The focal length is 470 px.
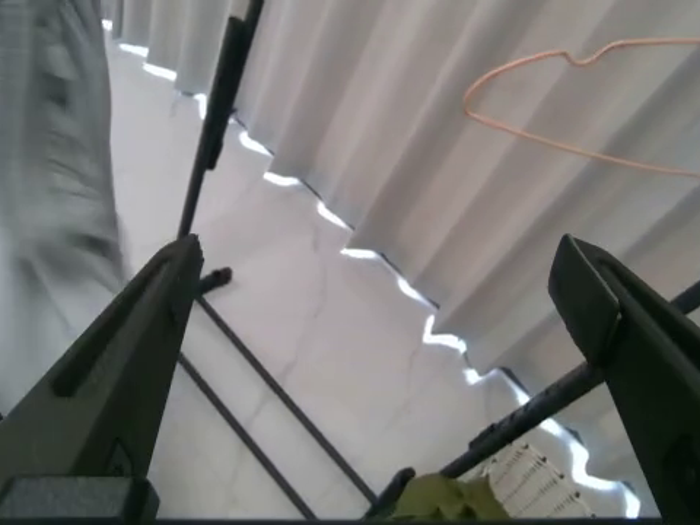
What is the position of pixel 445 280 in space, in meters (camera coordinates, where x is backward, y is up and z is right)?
(-1.559, -0.061, 0.313)

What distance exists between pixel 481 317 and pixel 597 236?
0.43 m

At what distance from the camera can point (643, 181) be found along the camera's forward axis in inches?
42.93

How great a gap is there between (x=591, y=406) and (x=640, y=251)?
53.1cm

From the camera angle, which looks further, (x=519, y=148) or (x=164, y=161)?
(x=164, y=161)

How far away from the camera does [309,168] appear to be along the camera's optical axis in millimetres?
1756

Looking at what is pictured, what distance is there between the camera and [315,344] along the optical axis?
52.72 inches

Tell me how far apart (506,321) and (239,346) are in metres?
0.78

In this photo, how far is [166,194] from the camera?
1.48 m

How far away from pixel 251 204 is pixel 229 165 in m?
0.20

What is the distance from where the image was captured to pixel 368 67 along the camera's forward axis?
143.1 cm

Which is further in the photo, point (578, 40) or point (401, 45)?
point (401, 45)

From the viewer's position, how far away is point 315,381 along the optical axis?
4.128ft

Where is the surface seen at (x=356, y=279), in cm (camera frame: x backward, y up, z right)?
(-158.3, -5.7, 1.9)

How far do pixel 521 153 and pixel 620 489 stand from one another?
1065 mm

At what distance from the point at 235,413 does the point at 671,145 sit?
1.16 m

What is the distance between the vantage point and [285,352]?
1282mm

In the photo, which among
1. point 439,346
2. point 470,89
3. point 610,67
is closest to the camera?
point 610,67

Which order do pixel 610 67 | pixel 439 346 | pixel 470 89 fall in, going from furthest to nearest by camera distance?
pixel 439 346
pixel 470 89
pixel 610 67

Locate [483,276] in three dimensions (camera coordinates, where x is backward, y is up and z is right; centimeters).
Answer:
(-138.9, -4.2, 39.0)

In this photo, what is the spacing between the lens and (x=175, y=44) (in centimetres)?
180.9

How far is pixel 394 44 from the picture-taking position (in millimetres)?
1343

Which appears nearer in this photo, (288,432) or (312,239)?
(288,432)
